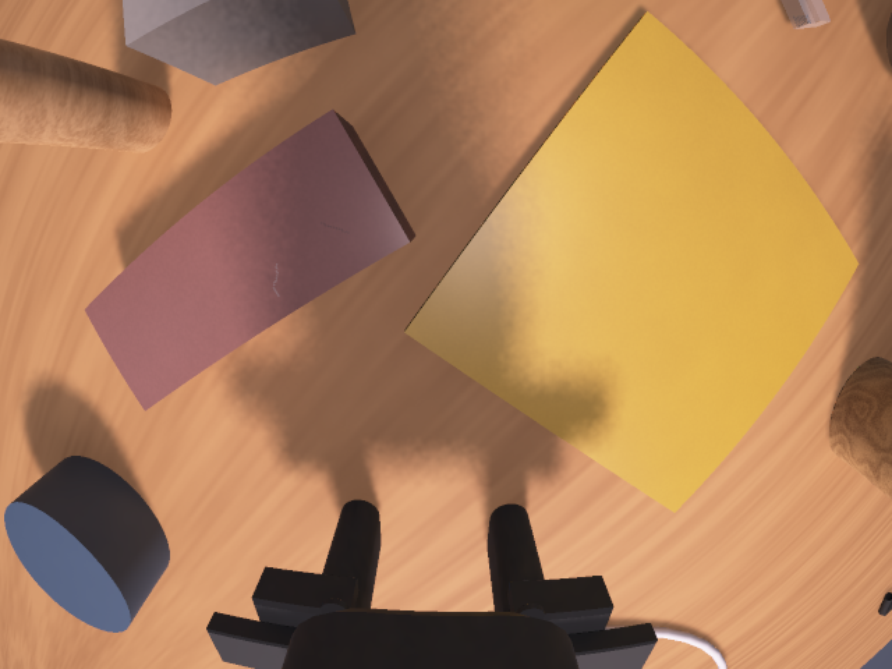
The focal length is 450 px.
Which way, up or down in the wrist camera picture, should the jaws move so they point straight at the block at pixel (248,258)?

up

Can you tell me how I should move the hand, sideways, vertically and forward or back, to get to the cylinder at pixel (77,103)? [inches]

left: 2.6 inches, up: 4.4 inches and back: 1.3 inches

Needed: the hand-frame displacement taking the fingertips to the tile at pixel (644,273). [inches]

right: 1.9 inches, up: 2.8 inches and back: 0.1 inches

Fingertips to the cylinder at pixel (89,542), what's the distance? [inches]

4.1 inches

